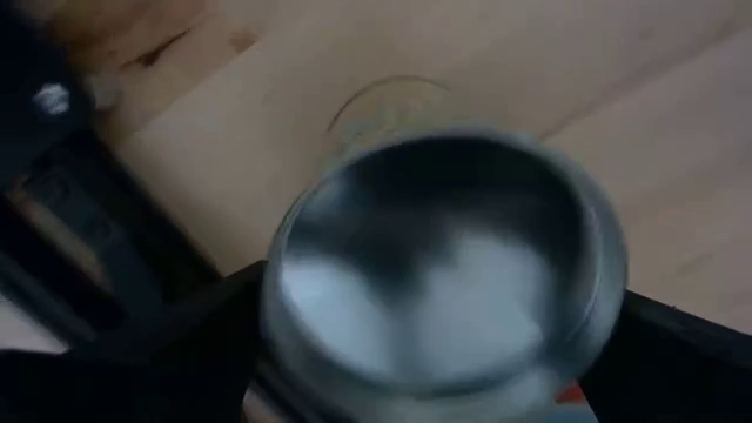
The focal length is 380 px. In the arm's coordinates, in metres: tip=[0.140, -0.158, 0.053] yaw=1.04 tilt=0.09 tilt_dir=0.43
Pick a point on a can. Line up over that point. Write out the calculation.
Can: pixel (442, 264)
Where the gripper would land: (413, 281)
Gap right in the picture ≈ 0.003 m
Gap up in the picture ≈ 0.015 m
Picture right, in the arm's axes = (cos(yaw), sin(yaw)) = (cos(1.04), sin(1.04)) = (0.506, 0.862)
Picture up, in the arm's axes = (-sin(yaw), cos(yaw)) = (-0.862, 0.506)
Move = gap right · picture right + gap up · picture up = 0.003 · (0.506, 0.862) + 0.015 · (-0.862, 0.506) = (-0.011, 0.010) m
New position = tip + move = (0.140, -0.158) + (-0.011, 0.010) = (0.129, -0.148) m
Length of the move = √((-0.011)² + 0.010²) = 0.015 m
Lined up to begin with (within 0.02 m)? 0.015 < 0.02, so yes
